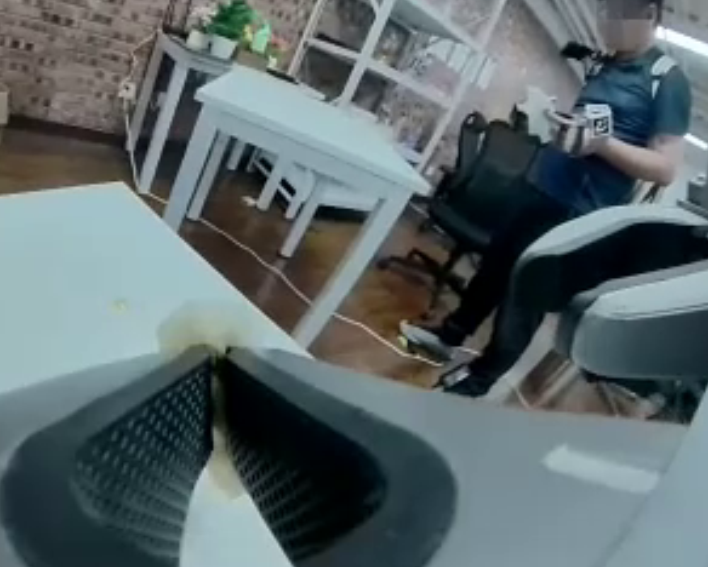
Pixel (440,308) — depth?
2.25 m.
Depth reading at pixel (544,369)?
2.15 m.
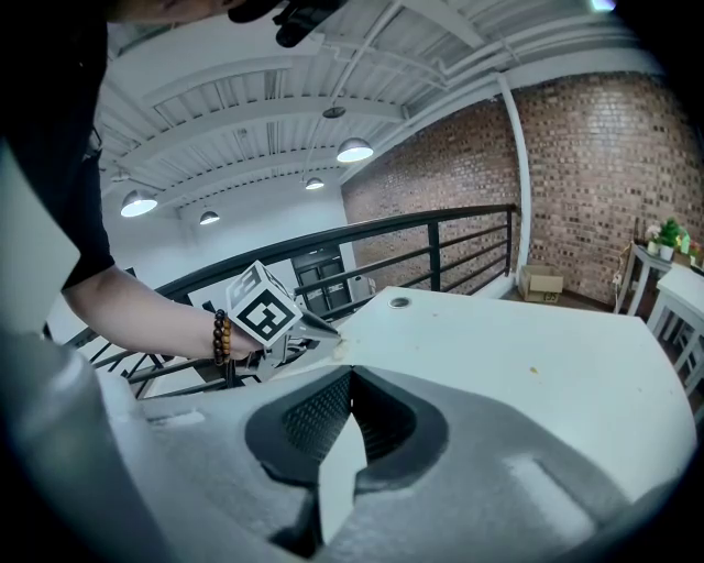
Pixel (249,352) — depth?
0.22 m.
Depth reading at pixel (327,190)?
5.43 m.
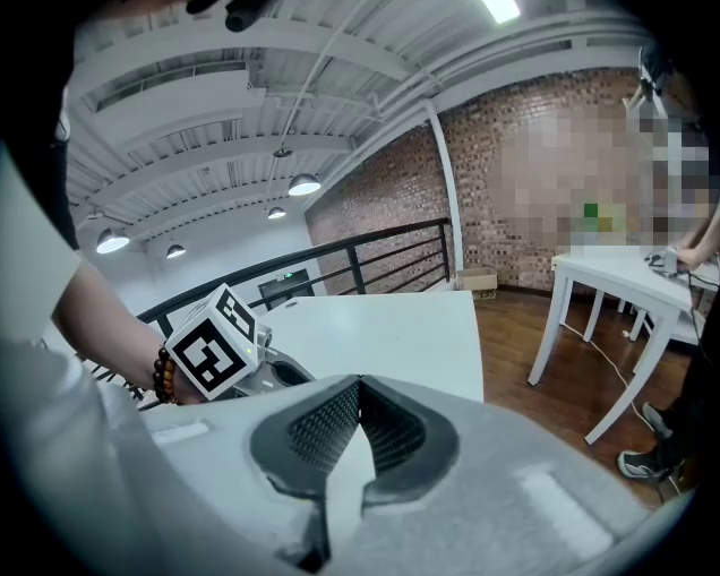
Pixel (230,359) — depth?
0.11 m.
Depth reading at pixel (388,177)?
2.59 m.
